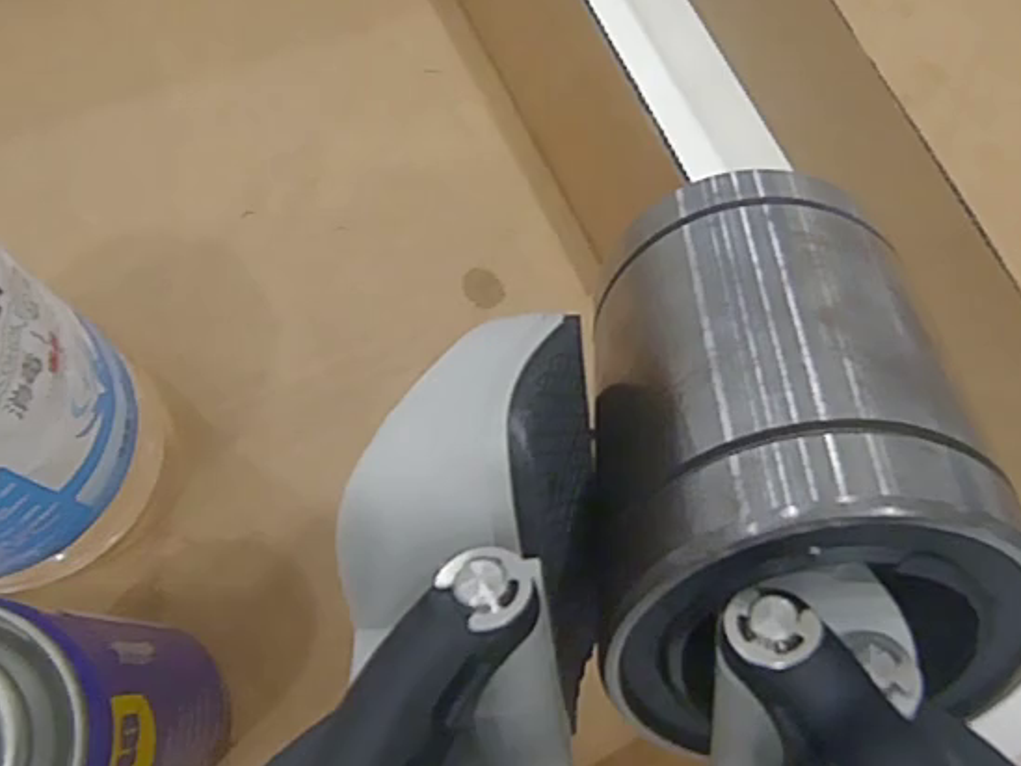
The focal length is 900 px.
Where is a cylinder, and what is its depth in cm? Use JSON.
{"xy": [783, 417], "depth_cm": 10.8}
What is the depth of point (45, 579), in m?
0.20
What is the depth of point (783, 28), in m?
0.26
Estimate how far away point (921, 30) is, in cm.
31.7
